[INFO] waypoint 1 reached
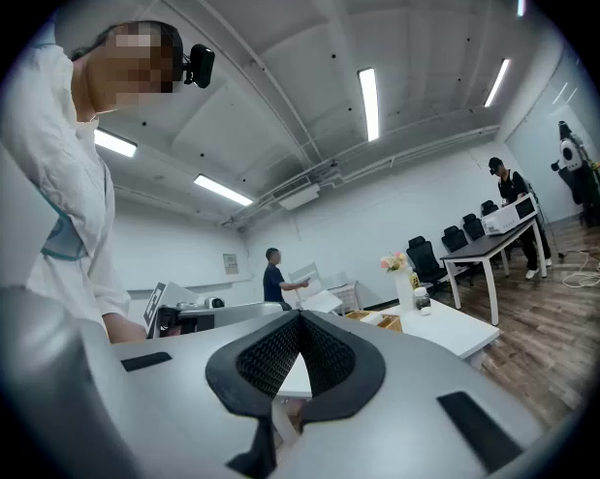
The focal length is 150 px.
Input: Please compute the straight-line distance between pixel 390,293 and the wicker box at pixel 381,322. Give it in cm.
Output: roughly 273 centimetres
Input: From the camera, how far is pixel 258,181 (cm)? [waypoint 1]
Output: roughly 308 centimetres
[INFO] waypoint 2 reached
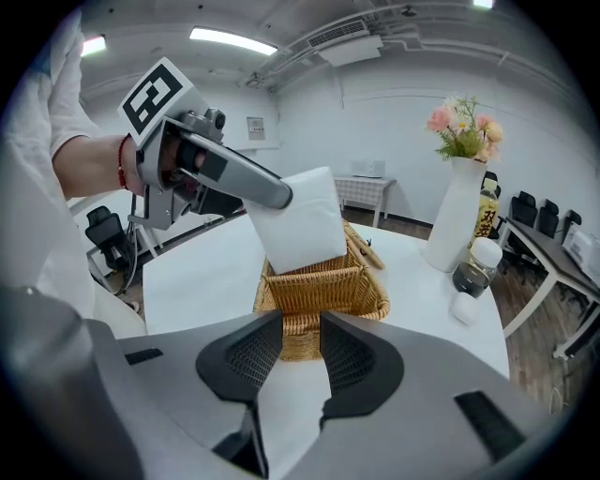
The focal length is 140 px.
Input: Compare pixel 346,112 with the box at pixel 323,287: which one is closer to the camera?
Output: the box at pixel 323,287
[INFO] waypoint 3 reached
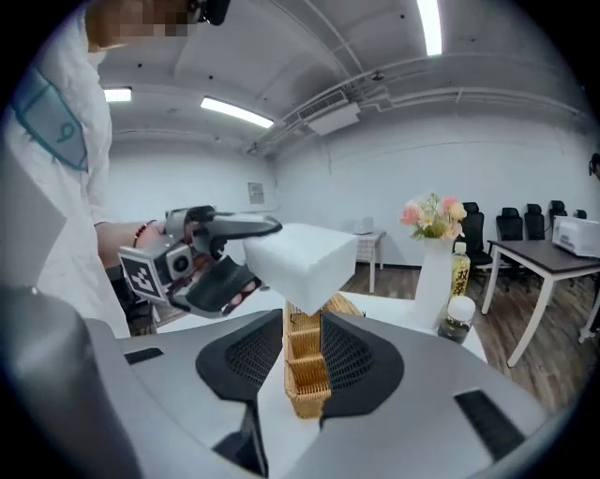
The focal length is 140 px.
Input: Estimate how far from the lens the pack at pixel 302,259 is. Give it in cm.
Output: roughly 10 centimetres
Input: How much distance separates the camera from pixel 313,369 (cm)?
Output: roughly 18 centimetres
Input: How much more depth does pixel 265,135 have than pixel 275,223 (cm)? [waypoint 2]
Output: roughly 269 centimetres
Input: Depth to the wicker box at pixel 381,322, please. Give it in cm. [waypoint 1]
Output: roughly 48 centimetres
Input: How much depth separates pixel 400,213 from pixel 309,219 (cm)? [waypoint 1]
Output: roughly 86 centimetres
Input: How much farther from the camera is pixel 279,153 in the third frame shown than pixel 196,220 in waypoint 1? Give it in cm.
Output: 55 centimetres
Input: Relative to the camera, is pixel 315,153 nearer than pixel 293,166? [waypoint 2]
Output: yes
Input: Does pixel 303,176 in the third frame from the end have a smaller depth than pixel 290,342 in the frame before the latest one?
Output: no
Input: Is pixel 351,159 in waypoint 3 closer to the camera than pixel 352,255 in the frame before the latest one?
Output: no
